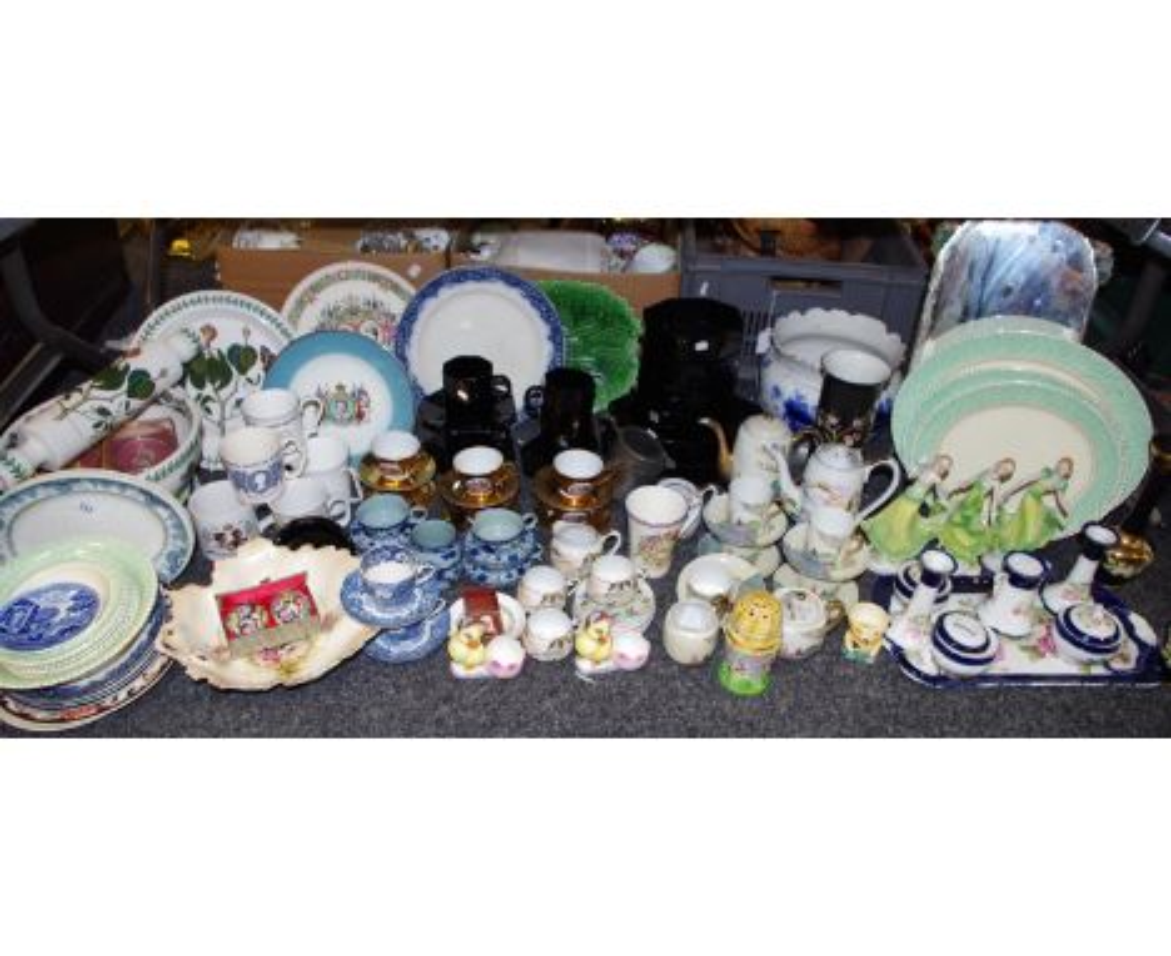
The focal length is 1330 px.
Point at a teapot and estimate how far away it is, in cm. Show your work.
Location: (834, 481)
Edge pixels: (779, 489), (902, 474)
Span in the image = √((902 − 779)² + (489 − 474)²) = 124 px
Real span ≈ 16.7 cm
Distance from the camera = focal length × real span ÷ span in the image = 1330 × 16.7 ÷ 124 = 179.1 cm
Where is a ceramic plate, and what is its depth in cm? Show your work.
Location: (221, 354)
Edge pixels: (216, 291), (218, 464)
Span in the image = √((218 − 216)² + (464 − 291)²) = 173 px
Real span ≈ 26.6 cm
Distance from the camera = focal length × real span ÷ span in the image = 1330 × 26.6 ÷ 173 = 204.5 cm
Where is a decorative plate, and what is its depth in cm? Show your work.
Location: (1027, 411)
Edge pixels: (909, 376), (1144, 446)
Span in the image = √((1144 − 909)² + (446 − 376)²) = 245 px
Real span ≈ 34.9 cm
Distance from the camera = focal length × real span ÷ span in the image = 1330 × 34.9 ÷ 245 = 189.5 cm
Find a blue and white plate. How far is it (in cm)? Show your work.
Location: (481, 329)
Edge pixels: (399, 326), (564, 334)
Span in the image = √((564 − 399)² + (334 − 326)²) = 165 px
Real span ≈ 26.2 cm
Distance from the camera = focal length × real span ÷ span in the image = 1330 × 26.2 ÷ 165 = 211.2 cm
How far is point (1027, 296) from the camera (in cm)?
207.9
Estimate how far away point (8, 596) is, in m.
1.696
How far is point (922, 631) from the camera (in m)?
1.797
